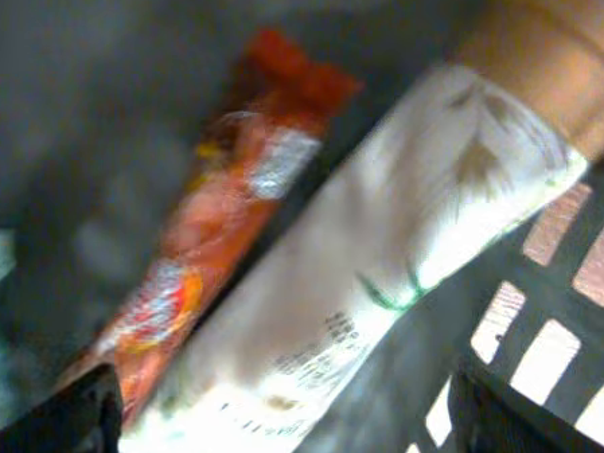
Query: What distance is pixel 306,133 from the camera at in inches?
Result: about 5.2 inches
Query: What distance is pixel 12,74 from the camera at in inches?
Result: about 5.2 inches
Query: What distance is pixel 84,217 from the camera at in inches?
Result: about 5.9 inches
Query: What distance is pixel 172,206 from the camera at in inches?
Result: about 5.9 inches
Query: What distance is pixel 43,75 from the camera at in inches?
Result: about 5.2 inches
